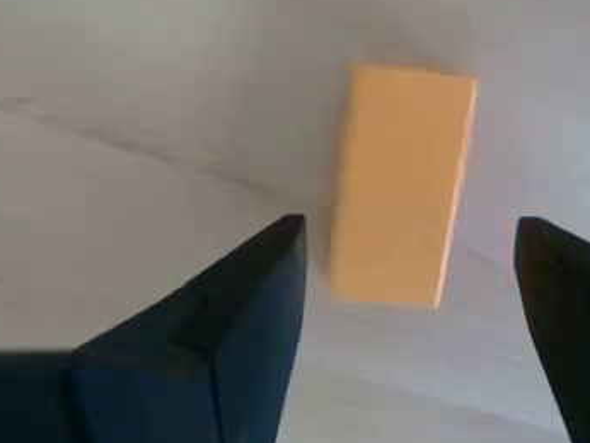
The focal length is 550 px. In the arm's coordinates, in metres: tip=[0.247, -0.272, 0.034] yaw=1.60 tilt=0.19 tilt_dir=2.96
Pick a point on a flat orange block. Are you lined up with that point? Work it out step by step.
Flat orange block: at (404, 184)
Spot straight below the gripper: (393, 202)
Error right in the picture ~ 0.003 m
Error up in the picture ~ 0.005 m
Picture right, in the arm's axes = (cos(yaw), sin(yaw)) = (cos(1.60), sin(1.60)) = (-0.029, 1.000)
Picture up, in the arm's axes = (-sin(yaw), cos(yaw)) = (-1.000, -0.029)
Move = error right * picture right + error up * picture up = 0.003 * (-0.029, 1.000) + 0.005 * (-1.000, -0.029) = (-0.005, 0.003) m
Target = tip + move = (0.247, -0.272) + (-0.005, 0.003) = (0.242, -0.269) m
Distance to move = sqrt((-0.005)**2 + 0.003**2) = 0.006 m
Lined up (within 0.02 m)? 0.006 < 0.02, so yes
